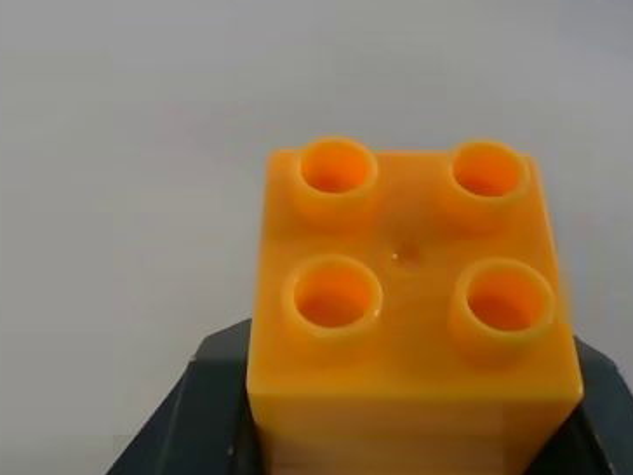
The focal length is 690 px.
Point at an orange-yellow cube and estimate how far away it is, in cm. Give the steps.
Location: (414, 366)
Opposite edges: (253, 323), (570, 327)
Span in the image = sqrt((570 - 253)^2 + (327 - 323)^2) = 317 px
True span ≈ 3.3 cm
Distance from the camera = focal length * true span / span in the image = 690 * 3.3 / 317 = 7.2 cm
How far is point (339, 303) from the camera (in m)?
0.074
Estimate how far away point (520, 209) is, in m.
0.080
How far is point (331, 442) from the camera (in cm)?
7.4
